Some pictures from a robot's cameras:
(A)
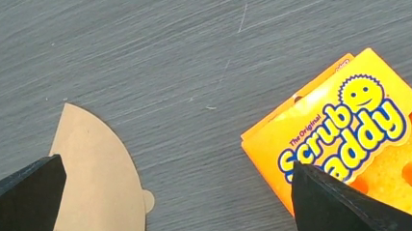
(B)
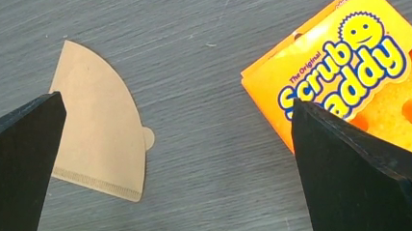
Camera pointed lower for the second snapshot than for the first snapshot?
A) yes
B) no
A)
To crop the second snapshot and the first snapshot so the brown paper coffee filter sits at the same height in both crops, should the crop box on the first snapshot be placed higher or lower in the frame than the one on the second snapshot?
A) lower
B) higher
A)
